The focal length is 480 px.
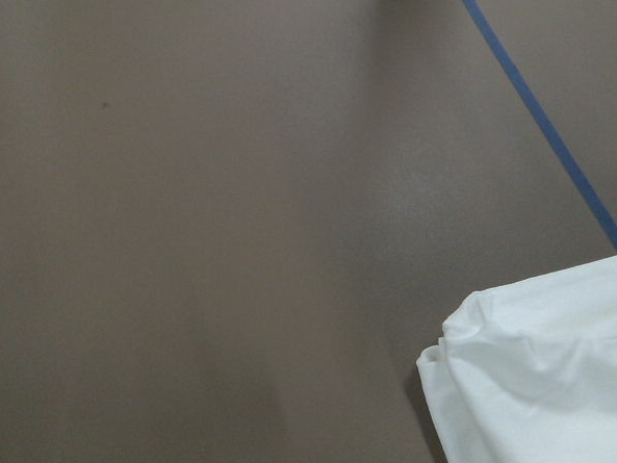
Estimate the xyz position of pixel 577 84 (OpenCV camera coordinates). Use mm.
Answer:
(184, -100, 328)

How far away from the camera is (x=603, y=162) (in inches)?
11.92

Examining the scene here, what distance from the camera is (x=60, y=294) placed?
25.2 cm

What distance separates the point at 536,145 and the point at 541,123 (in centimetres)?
1.8

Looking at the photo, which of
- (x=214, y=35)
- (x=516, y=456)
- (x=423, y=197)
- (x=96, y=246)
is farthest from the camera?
(x=214, y=35)

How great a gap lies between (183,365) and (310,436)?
0.233ft

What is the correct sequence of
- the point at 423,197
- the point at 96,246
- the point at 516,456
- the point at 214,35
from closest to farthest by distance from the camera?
the point at 516,456
the point at 96,246
the point at 423,197
the point at 214,35

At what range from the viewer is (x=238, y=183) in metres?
0.28

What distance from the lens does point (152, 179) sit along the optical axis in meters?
0.28

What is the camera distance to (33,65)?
0.31 meters

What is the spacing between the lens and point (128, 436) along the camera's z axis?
8.94 inches

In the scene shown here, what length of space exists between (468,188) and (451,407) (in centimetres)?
12.7

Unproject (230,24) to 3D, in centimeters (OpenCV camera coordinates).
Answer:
(-5.3, -14.1, 33.2)

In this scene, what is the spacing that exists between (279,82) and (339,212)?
0.10 meters

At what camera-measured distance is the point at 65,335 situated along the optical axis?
24.4 centimetres

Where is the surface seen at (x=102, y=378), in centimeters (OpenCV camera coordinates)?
(-10.0, 7.2, 23.7)

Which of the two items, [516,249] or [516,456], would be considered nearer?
[516,456]

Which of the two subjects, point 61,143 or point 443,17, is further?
point 443,17

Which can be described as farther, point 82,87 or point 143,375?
point 82,87

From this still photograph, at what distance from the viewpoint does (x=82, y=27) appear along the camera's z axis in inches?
12.73

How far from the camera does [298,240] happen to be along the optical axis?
0.27 metres

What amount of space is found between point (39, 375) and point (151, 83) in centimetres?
18.1

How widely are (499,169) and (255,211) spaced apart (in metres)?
0.15
